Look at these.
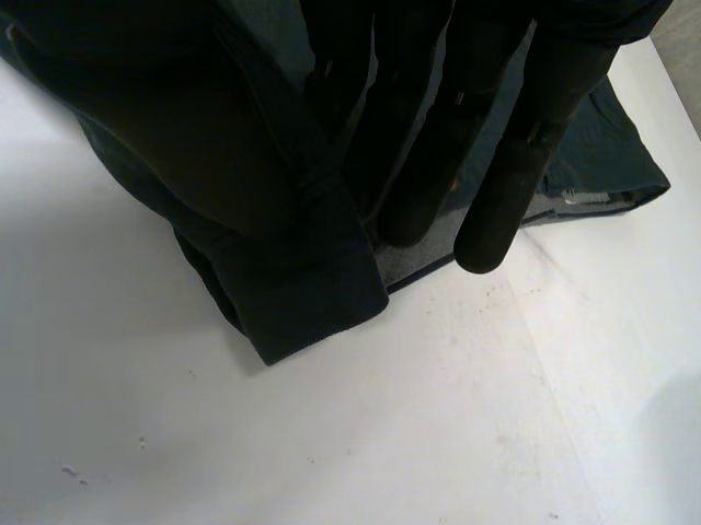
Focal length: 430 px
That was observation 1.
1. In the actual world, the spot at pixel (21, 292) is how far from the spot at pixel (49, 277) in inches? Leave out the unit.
0.3
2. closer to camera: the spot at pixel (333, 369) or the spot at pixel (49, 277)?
spot at pixel (49, 277)
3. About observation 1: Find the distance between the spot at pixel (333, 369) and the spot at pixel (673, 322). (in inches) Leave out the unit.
12.3
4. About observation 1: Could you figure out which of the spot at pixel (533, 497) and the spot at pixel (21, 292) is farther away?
spot at pixel (533, 497)
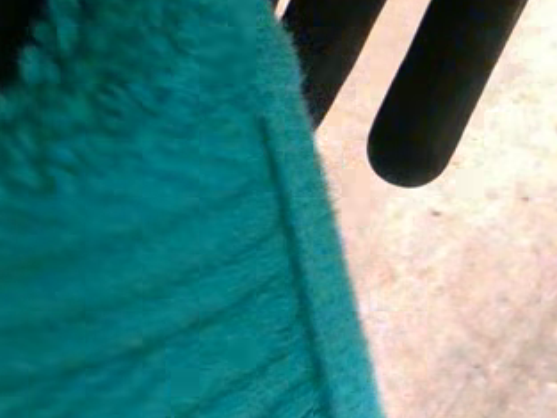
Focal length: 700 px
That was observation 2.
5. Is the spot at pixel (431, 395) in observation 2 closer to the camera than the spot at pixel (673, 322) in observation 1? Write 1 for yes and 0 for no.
0
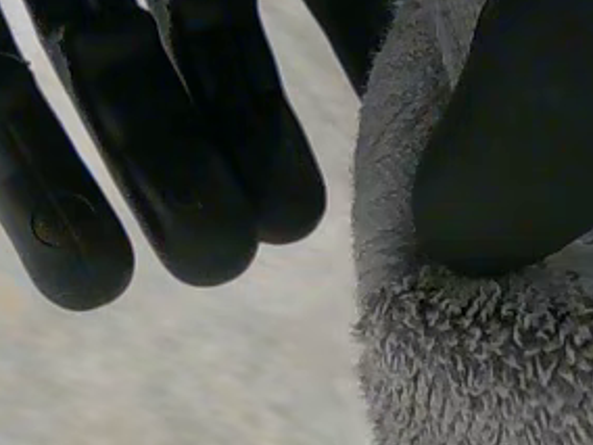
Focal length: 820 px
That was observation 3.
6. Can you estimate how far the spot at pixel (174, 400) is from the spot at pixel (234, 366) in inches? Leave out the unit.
2.1
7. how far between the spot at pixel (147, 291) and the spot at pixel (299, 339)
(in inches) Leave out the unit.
5.0
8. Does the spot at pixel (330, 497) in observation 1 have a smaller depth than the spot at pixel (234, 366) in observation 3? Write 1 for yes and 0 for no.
1
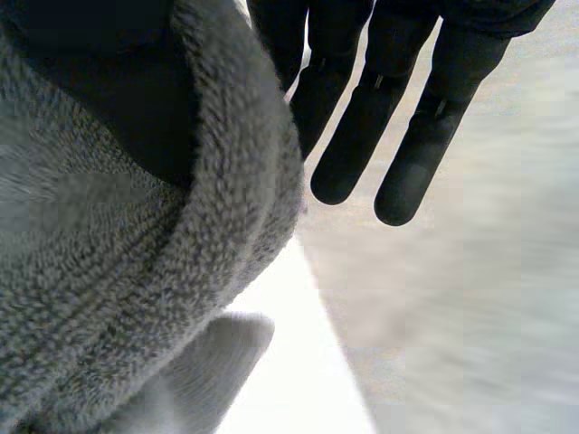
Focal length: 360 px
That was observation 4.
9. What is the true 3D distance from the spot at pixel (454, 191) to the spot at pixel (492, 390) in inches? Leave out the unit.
10.7
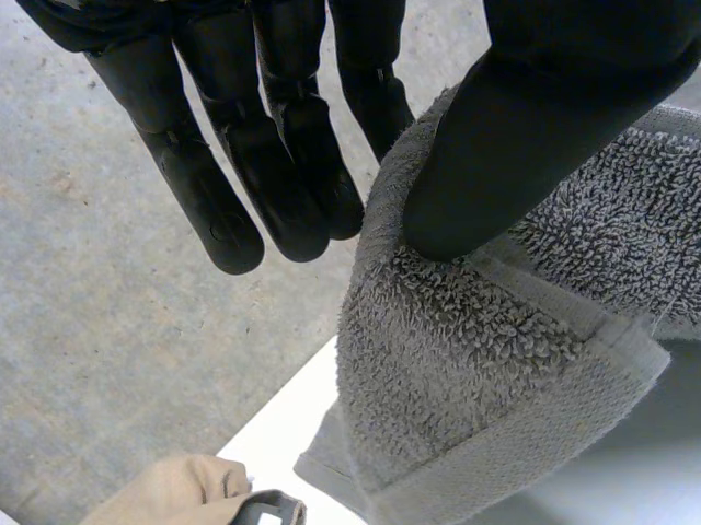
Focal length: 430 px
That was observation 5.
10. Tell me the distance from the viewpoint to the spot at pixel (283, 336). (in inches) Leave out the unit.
25.7
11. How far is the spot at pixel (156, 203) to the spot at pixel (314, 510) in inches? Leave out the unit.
17.8
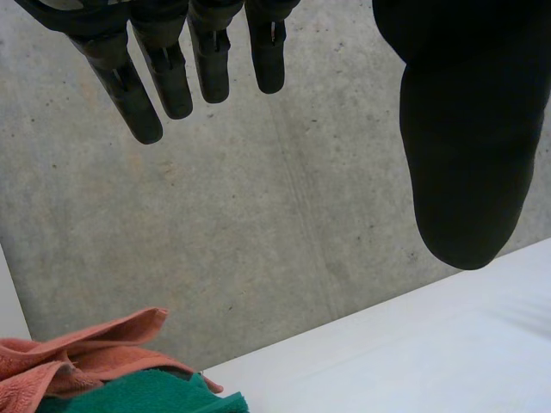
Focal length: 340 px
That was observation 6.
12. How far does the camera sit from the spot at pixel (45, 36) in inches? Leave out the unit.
25.0
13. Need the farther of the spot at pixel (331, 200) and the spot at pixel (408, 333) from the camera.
spot at pixel (331, 200)
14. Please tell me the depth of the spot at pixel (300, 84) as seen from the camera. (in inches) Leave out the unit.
28.6
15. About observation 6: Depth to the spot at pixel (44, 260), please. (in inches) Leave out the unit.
24.8
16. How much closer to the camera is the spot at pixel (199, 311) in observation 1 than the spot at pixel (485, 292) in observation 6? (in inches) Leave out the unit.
19.5
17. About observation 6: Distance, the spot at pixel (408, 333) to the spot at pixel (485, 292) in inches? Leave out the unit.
7.6
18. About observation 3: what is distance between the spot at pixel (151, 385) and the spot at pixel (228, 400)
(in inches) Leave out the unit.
2.4
